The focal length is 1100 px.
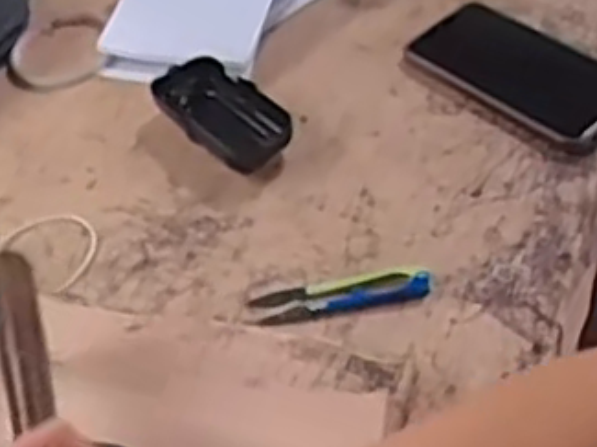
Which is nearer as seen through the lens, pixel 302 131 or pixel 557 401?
pixel 557 401

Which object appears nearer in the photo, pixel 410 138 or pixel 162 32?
pixel 410 138

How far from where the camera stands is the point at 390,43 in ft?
2.53

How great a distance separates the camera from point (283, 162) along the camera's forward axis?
2.297ft

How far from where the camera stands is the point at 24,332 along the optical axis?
1.713ft

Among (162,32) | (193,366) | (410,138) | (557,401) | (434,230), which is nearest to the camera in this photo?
(557,401)

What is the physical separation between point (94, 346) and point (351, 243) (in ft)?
0.53

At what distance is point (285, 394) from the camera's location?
551 mm

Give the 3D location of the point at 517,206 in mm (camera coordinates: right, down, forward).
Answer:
(129, -10, 645)

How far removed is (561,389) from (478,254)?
0.19m

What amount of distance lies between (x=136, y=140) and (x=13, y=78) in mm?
127

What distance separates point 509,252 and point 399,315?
0.242 feet

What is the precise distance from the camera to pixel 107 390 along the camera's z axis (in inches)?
22.32

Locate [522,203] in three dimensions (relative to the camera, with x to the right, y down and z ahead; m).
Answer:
(0.133, -0.012, 0.648)

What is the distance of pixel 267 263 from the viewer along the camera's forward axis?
2.106 ft

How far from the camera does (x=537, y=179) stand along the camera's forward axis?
657 mm

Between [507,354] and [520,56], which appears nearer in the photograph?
[507,354]

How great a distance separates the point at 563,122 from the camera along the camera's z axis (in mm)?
675

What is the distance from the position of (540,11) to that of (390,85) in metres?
0.13

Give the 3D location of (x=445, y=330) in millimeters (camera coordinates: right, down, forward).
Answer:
(79, 57, 594)

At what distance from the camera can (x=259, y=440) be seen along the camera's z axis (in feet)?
1.75

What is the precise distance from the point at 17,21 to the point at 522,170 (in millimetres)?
403

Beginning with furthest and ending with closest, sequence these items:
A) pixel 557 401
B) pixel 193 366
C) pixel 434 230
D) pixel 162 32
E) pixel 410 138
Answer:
pixel 162 32 → pixel 410 138 → pixel 434 230 → pixel 193 366 → pixel 557 401
